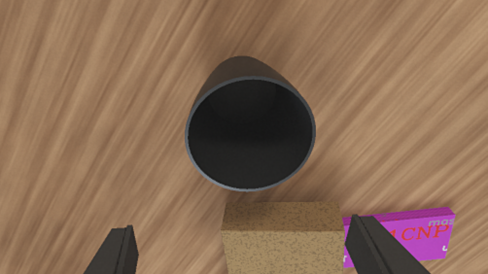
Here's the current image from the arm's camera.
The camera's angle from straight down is 29 degrees.
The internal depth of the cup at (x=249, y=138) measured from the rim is 5.5 centimetres.
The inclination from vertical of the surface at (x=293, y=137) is 7 degrees.
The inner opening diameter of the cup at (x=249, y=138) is 5.4 centimetres.
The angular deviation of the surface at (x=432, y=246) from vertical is 90 degrees.
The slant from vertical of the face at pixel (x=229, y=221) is 0 degrees.
